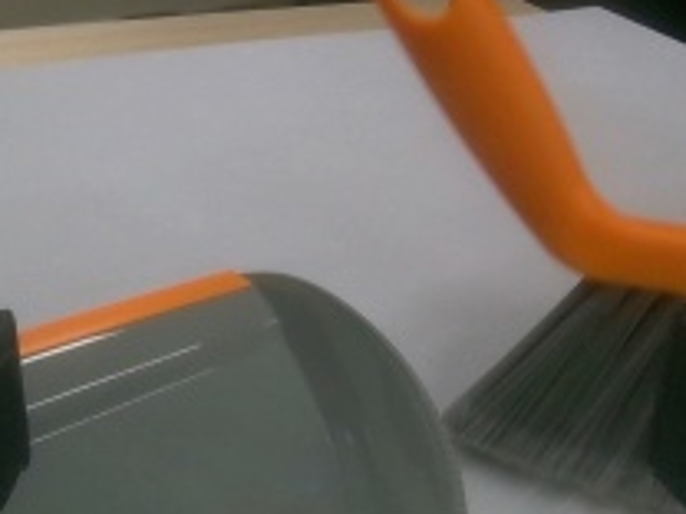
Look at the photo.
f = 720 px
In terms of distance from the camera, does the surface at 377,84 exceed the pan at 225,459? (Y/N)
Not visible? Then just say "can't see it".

Y

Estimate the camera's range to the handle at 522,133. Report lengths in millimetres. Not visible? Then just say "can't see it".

188 mm

